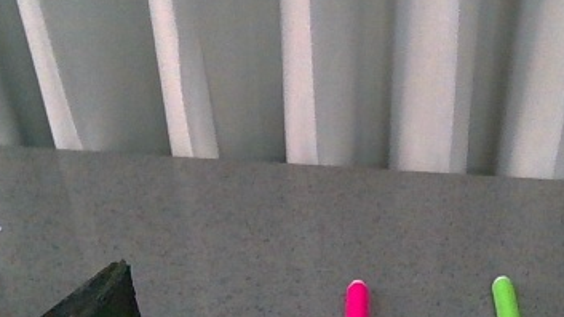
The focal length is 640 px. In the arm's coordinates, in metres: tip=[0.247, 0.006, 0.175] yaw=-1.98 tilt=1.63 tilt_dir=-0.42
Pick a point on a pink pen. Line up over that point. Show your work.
Pink pen: at (357, 296)
Spot straight below the gripper: below the image
Gap right in the image ≈ 0.002 m
Gap up in the image ≈ 0.287 m
Image right, in the arm's axes = (cos(yaw), sin(yaw)) = (cos(-1.98), sin(-1.98)) = (-0.398, -0.917)
Image up, in the arm's axes = (-sin(yaw), cos(yaw)) = (0.917, -0.398)
Move = gap right * image right + gap up * image up = 0.002 * (-0.398, -0.917) + 0.287 * (0.917, -0.398) = (0.262, -0.116) m
New position = tip + move = (0.247, 0.006) + (0.262, -0.116) = (0.509, -0.110) m
Distance to move = sqrt(0.262^2 + (-0.116)^2) = 0.287 m
Lined up before moving (within 0.02 m)? 0.287 >= 0.02, so no
